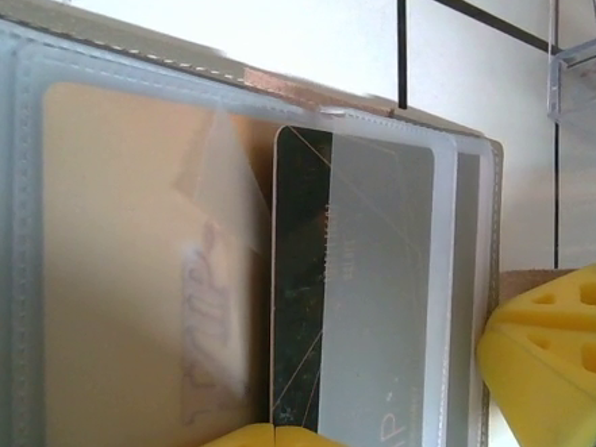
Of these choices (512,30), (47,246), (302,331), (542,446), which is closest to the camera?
(47,246)

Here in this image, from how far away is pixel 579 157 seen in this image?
0.23 metres

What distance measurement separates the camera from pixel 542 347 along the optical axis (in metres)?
0.14

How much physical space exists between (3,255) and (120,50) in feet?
0.12

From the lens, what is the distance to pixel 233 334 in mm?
93

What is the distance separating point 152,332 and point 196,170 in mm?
28

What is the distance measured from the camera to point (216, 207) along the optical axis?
0.09 metres

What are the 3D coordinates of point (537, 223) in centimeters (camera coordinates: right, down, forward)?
(8.6, 0.0, 19.7)

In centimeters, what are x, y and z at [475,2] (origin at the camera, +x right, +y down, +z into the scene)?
(5.3, -6.6, 16.7)

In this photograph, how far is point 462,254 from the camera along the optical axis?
0.466ft

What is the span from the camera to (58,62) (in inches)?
3.06

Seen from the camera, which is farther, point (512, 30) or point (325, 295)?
point (512, 30)

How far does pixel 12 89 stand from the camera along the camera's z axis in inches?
2.85

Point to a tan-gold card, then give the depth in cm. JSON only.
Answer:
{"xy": [122, 269], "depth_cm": 8.1}

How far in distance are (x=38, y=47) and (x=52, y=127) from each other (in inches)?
0.46

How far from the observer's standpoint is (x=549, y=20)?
0.20 metres

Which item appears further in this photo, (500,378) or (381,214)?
(500,378)

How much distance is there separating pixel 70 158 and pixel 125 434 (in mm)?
43
